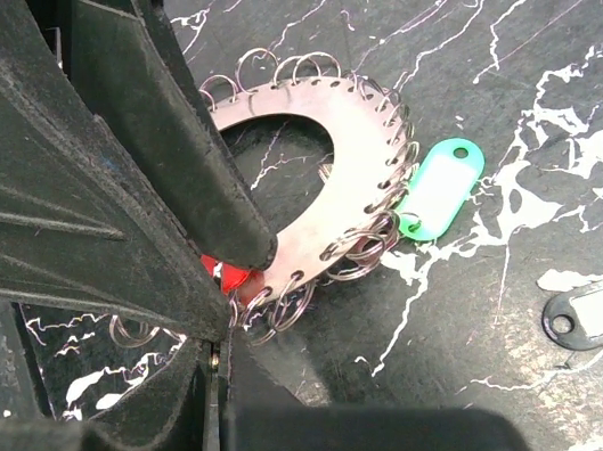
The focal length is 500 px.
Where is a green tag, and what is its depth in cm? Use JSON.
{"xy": [451, 170], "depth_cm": 20.1}
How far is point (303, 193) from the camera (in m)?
0.23
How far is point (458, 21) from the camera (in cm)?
21.6
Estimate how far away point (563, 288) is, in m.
0.18
